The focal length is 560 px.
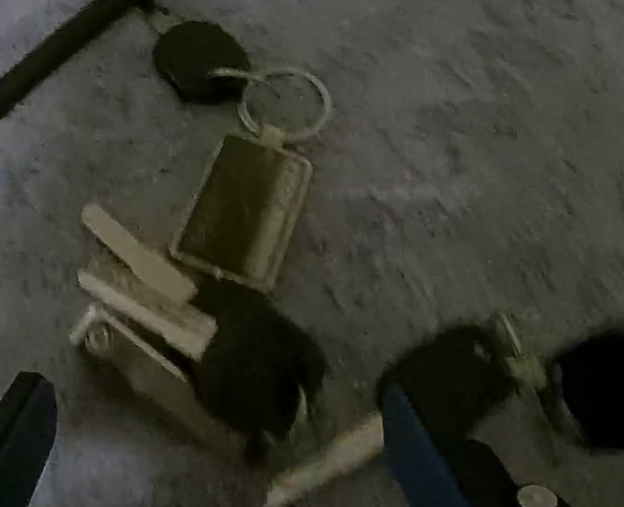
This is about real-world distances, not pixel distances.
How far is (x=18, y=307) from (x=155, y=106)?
71mm

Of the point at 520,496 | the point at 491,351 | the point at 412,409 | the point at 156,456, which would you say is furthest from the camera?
the point at 491,351

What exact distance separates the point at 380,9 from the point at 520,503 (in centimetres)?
17.6

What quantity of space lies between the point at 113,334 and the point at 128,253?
0.022 metres

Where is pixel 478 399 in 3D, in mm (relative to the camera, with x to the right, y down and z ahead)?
(44, 38, 141)

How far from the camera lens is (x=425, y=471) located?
9.4 centimetres

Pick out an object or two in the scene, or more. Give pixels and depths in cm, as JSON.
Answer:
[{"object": "brass tag", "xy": [244, 211], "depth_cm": 15.1}, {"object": "black pen", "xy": [80, 42], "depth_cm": 15.8}]

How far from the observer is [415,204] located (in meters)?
0.168

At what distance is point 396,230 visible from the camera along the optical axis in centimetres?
16.2

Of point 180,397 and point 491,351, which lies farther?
point 491,351

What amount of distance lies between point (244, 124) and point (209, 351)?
7.1 cm

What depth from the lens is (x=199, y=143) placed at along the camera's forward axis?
6.21 inches

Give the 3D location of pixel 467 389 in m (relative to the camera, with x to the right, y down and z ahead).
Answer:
(0.041, 0.035, 0.140)

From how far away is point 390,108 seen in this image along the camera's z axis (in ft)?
0.589

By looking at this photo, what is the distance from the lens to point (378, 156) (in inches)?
6.72

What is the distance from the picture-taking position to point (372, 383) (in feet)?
0.471

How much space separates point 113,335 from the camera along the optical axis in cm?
13.0

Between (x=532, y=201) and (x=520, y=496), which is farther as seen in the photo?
(x=532, y=201)
